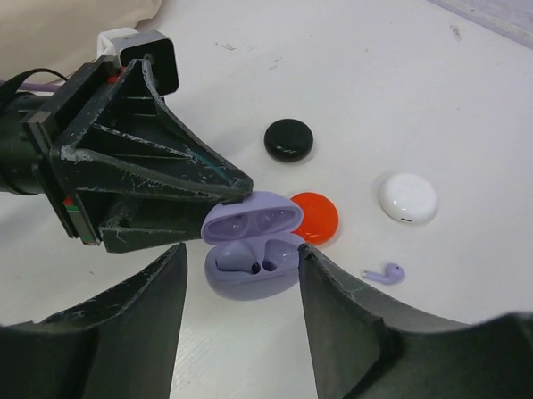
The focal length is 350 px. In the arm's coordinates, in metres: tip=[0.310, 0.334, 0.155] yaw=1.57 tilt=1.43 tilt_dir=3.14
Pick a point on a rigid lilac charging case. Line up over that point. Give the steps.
Rigid lilac charging case: pixel (262, 222)
Going straight down, the gripper lands at: (243, 254)
Gap right in the picture ≈ 0.009 m
Gap up in the picture ≈ 0.015 m
Picture right, in the arm's axes = (cos(yaw), sin(yaw)) = (cos(1.57), sin(1.57)) = (0.001, 1.000)
Picture up, in the arm's axes = (-sin(yaw), cos(yaw)) = (-1.000, 0.001)
Move = gap right * picture right + gap up * picture up = 0.009 * (0.001, 1.000) + 0.015 * (-1.000, 0.001) = (-0.015, 0.009) m
Goal = tip + move = (0.310, 0.334) + (-0.015, 0.009) = (0.295, 0.343) m
Distance to move = sqrt((-0.015)^2 + 0.009^2) = 0.017 m
Lined up before moving (within 0.02 m)? 0.017 < 0.02, so yes
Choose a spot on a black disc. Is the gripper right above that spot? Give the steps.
Black disc: pixel (287, 140)
Going straight down, the gripper lands at: (243, 254)
Gap right in the picture ≈ 0.042 m
Gap up in the picture ≈ 0.172 m
Picture right, in the arm's axes = (cos(yaw), sin(yaw)) = (cos(1.57), sin(1.57)) = (0.001, 1.000)
Picture up, in the arm's axes = (-sin(yaw), cos(yaw)) = (-1.000, 0.001)
Move = gap right * picture right + gap up * picture up = 0.042 * (0.001, 1.000) + 0.172 * (-1.000, 0.001) = (-0.172, 0.042) m
Goal = tip + move = (0.310, 0.334) + (-0.172, 0.042) = (0.138, 0.376) m
Distance to move = sqrt((-0.172)^2 + 0.042^2) = 0.177 m
Lined up (within 0.02 m)? 0.177 >= 0.02, so no
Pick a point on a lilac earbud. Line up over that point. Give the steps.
Lilac earbud: pixel (395, 272)
Going straight down, the gripper lands at: (243, 254)
Gap right in the picture ≈ 0.121 m
Gap up in the picture ≈ 0.038 m, after correcting for the viewing angle (in raw pixels, the point is below the landing spot)
Picture right, in the arm's axes = (cos(yaw), sin(yaw)) = (cos(1.57), sin(1.57)) = (0.001, 1.000)
Picture up, in the arm's axes = (-sin(yaw), cos(yaw)) = (-1.000, 0.001)
Move = gap right * picture right + gap up * picture up = 0.121 * (0.001, 1.000) + 0.038 * (-1.000, 0.001) = (-0.038, 0.121) m
Goal = tip + move = (0.310, 0.334) + (-0.038, 0.121) = (0.272, 0.455) m
Distance to move = sqrt((-0.038)^2 + 0.121^2) = 0.127 m
Lined up before moving (within 0.02 m)? 0.127 >= 0.02, so no
